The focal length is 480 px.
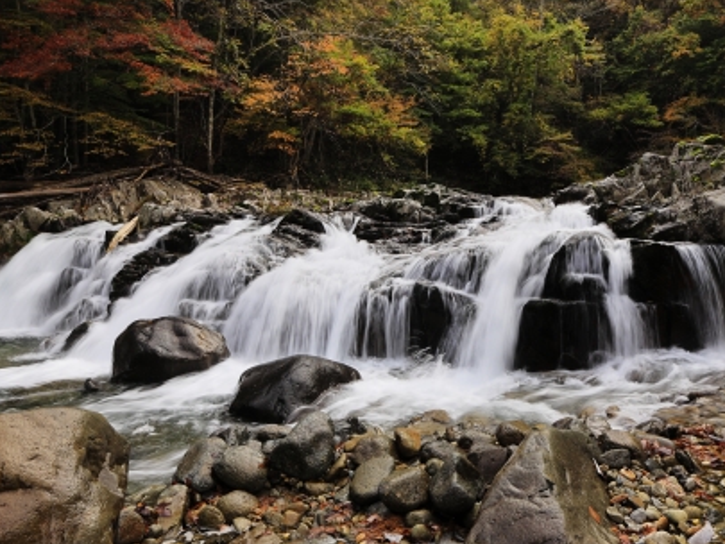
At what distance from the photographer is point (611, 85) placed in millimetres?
22177

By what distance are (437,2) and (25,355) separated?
20.7m

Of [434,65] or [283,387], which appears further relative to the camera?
[434,65]

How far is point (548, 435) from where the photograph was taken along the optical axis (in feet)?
9.68

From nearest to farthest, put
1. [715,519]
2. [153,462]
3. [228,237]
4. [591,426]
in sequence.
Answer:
[715,519] < [591,426] < [153,462] < [228,237]

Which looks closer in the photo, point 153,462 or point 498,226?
point 153,462

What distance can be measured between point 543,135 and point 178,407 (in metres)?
18.9

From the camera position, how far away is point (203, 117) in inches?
757

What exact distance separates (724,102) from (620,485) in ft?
68.2

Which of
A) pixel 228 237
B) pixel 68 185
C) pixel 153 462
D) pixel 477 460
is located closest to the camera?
pixel 477 460

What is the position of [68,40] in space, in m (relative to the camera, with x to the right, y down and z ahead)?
(-8.09, -6.55, 15.44)

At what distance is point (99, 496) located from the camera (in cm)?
321

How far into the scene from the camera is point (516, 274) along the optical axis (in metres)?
8.27

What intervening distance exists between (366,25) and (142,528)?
60.5 feet

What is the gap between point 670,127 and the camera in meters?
19.2

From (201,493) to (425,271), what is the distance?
6162mm

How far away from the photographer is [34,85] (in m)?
17.2

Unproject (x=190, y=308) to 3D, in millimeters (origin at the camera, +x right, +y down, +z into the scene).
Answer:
(-3212, 731, 9964)

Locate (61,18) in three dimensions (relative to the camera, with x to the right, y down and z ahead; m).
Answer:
(-8.86, -7.65, 16.56)

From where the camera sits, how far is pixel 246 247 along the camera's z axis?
11205mm

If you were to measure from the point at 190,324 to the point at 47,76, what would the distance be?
499 inches

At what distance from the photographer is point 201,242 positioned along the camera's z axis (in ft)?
39.8
